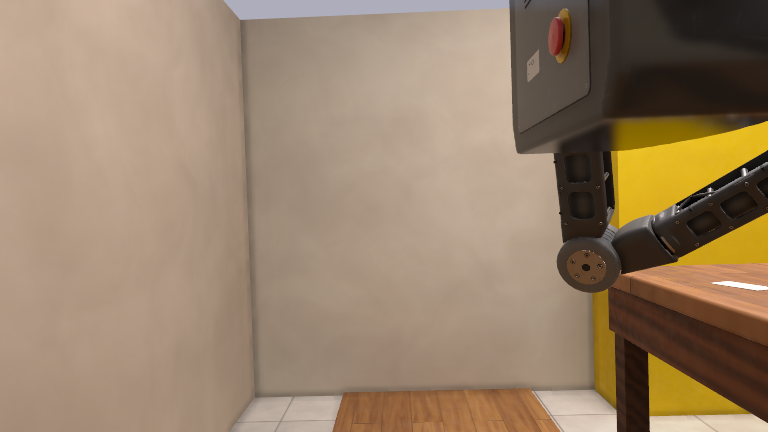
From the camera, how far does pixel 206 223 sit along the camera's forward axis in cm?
203.1

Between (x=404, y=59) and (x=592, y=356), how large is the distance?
1740 mm

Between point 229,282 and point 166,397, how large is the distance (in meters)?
0.70

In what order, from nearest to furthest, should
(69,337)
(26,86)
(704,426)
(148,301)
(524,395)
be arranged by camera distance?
(26,86) < (69,337) < (148,301) < (704,426) < (524,395)

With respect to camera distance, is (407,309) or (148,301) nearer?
(148,301)

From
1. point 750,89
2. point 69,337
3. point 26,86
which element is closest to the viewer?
point 750,89

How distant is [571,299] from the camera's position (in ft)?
8.39

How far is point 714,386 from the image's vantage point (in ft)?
3.47

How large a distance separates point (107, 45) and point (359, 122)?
52.92 inches

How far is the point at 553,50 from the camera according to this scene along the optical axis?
47.4 cm

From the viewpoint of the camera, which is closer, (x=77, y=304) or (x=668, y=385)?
(x=77, y=304)

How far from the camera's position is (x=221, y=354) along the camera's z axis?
7.056 feet

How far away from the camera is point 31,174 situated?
1068 millimetres

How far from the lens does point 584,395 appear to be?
249.0 centimetres

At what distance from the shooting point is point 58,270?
3.747 ft

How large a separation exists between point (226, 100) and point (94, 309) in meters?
1.29

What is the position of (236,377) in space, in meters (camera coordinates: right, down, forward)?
(-0.666, 0.730, 2.334)

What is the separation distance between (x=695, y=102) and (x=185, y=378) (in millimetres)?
1798

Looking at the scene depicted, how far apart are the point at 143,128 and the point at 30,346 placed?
0.73 meters

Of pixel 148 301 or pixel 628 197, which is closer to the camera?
pixel 148 301

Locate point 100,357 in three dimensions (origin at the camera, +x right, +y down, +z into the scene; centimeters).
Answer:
(-70.8, 35.3, 129.0)

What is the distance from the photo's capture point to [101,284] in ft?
4.28

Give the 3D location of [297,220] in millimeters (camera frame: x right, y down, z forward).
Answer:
(-433, 23, 2585)
